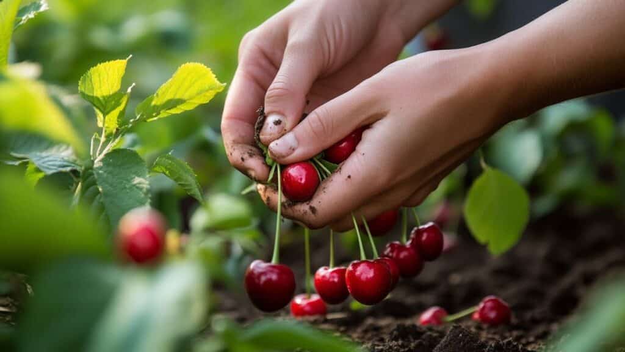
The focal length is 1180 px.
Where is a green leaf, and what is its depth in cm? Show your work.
Pixel: (181, 93)
Endpoints: (137, 115), (214, 75)
Span in the image = sqrt((214 - 137)^2 + (115 - 75)^2) = 87 px
Real span: about 4.2 cm
Distance = focal length * real span / span in the image = 1180 * 4.2 / 87 = 57.0 cm
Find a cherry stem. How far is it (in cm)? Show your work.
Pixel: (278, 219)
Endpoints: (276, 262), (279, 165)
Span in the image = sqrt((279 - 276)^2 + (262 - 165)^2) = 97 px
Real span: about 4.9 cm
Distance = focal length * real span / span in the image = 1180 * 4.9 / 97 = 59.6 cm
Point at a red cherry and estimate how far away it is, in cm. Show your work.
Pixel: (141, 234)
Endpoints: (141, 263), (142, 207)
Span in the image = sqrt((142 - 141)^2 + (263 - 207)^2) = 56 px
Real span: about 2.1 cm
Distance = focal length * real span / span in the image = 1180 * 2.1 / 56 = 44.2 cm
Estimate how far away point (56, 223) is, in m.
0.418
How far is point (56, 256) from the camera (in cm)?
42.2
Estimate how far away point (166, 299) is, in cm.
39.6
